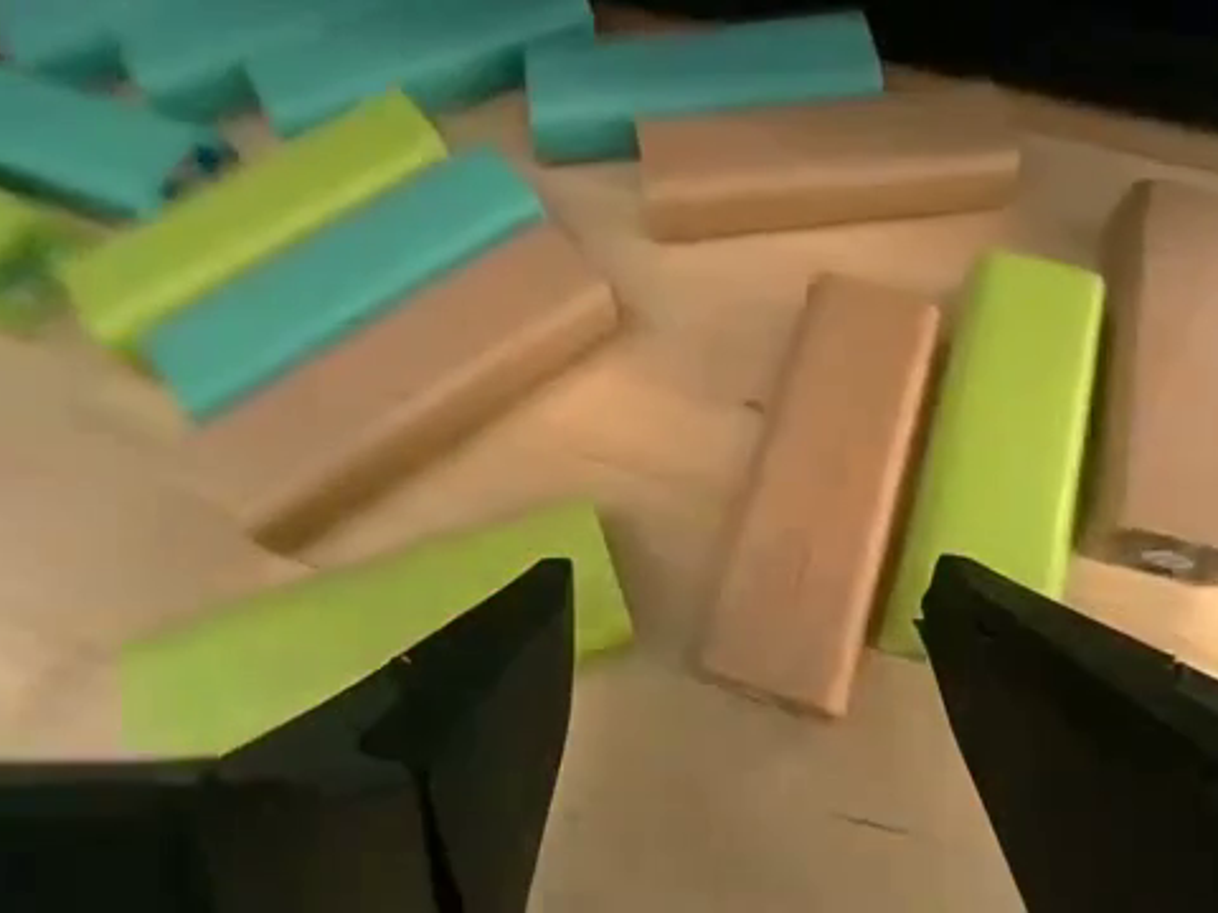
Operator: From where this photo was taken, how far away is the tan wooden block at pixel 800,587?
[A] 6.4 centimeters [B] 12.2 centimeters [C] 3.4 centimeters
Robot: B
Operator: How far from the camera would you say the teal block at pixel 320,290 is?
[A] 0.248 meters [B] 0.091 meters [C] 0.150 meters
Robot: C
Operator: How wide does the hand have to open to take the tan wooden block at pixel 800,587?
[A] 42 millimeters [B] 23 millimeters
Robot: B
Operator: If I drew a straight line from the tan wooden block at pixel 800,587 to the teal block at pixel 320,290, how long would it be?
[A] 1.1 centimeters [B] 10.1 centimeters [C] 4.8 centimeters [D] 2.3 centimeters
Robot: B
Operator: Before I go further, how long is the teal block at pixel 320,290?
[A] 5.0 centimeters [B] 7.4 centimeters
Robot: B
